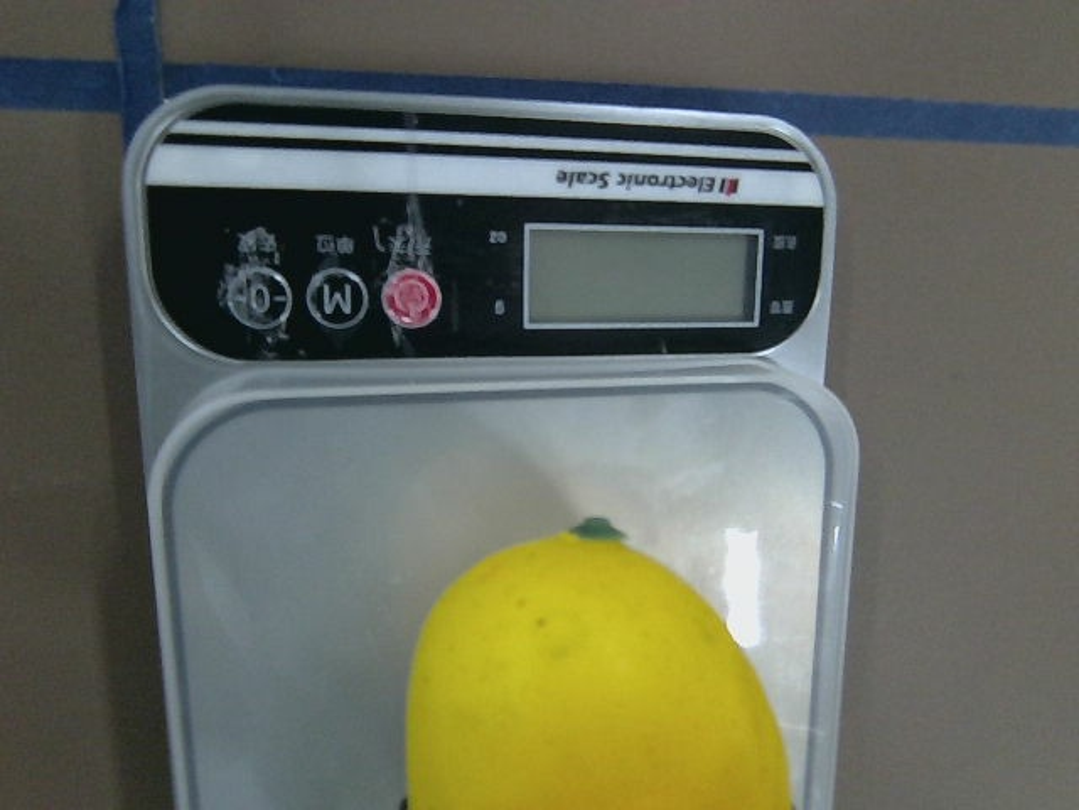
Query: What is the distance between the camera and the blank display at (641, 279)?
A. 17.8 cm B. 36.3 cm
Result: A
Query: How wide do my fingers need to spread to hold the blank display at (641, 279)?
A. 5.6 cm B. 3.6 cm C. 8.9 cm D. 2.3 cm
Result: D
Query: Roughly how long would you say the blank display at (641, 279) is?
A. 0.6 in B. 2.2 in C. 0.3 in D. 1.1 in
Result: B
